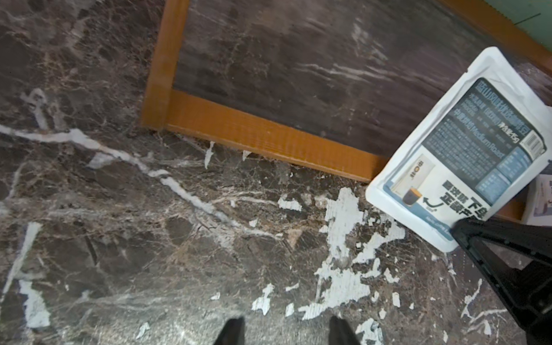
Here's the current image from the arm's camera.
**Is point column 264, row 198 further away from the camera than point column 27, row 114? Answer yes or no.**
Yes.

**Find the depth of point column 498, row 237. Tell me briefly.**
8.0 inches.

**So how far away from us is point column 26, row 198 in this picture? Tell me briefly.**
Its depth is about 6.4 inches.

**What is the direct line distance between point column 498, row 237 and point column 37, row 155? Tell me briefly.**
11.7 inches

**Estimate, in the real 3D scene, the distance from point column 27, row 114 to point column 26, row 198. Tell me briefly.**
Best guess: 1.7 inches.

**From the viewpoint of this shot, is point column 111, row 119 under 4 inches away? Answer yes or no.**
No.

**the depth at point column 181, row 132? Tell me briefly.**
I'd estimate 6.7 inches.

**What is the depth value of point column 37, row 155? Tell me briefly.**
That's 6.4 inches.

